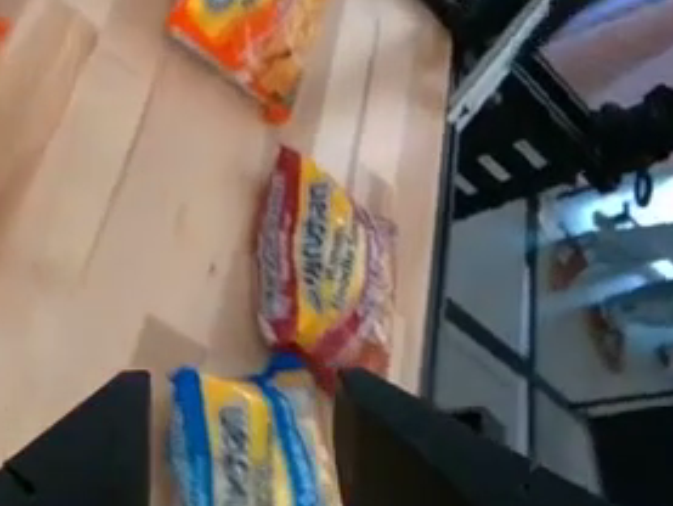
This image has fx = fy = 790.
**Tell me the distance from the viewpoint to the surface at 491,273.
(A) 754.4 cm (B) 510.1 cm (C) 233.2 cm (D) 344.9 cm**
(C) 233.2 cm

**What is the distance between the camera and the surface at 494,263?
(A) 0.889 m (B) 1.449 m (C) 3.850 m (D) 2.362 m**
(D) 2.362 m

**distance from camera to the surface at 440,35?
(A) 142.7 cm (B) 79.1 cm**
(B) 79.1 cm

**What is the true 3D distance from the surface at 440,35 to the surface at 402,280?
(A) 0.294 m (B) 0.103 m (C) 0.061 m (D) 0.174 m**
(A) 0.294 m

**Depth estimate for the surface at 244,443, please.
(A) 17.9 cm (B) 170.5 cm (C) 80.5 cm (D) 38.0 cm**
(D) 38.0 cm

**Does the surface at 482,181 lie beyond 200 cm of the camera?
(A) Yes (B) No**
(B) No

